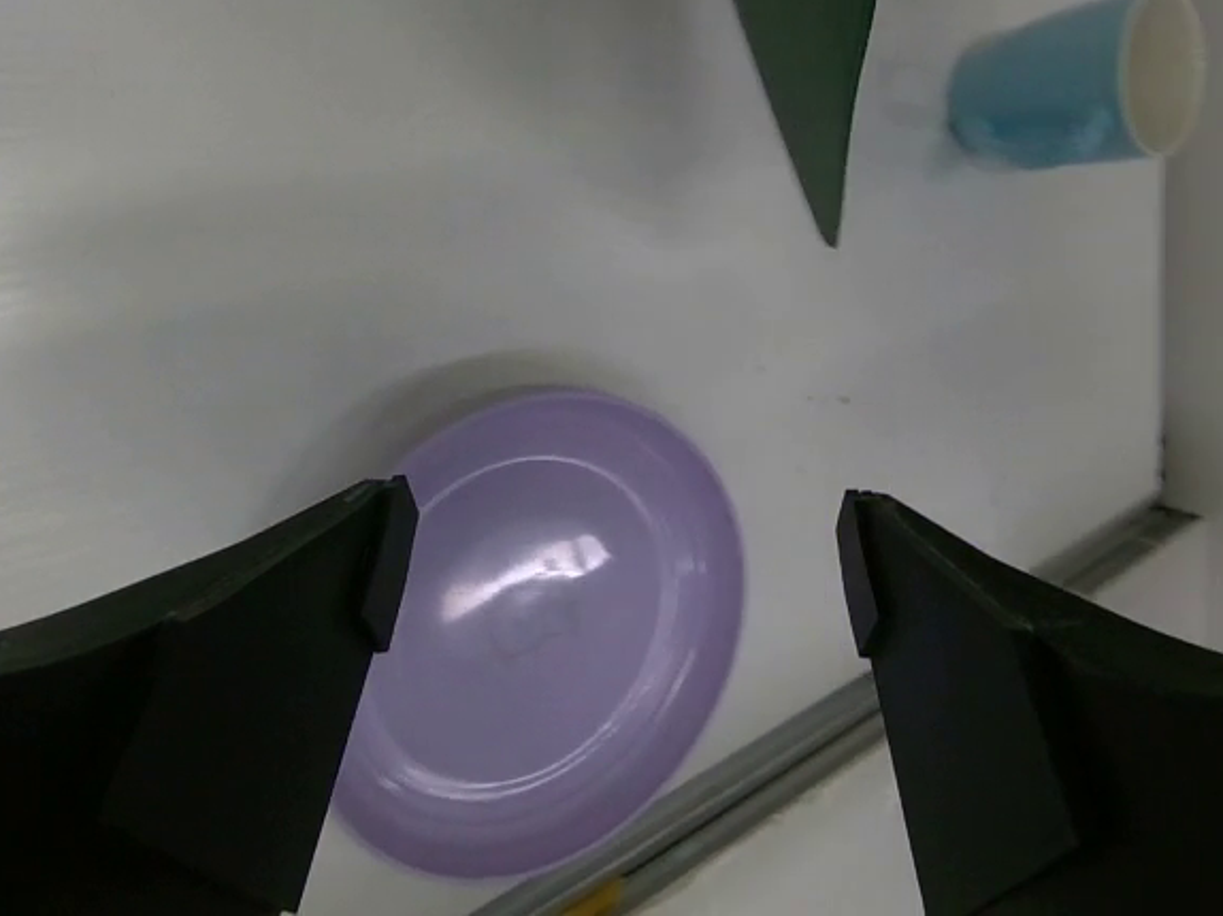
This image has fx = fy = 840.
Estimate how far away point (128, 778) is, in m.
0.08
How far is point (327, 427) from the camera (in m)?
0.29
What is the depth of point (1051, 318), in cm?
56.2
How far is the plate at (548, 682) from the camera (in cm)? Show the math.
Physical size: about 19.7 cm
Opposite edges: (504, 874), (601, 394)
Size in pixels = sqrt((601 - 504)^2 + (874 - 394)^2) = 490 px
Depth = focal length * physical size / size in pixels = 840 * 19.7 / 490 = 33.8 cm
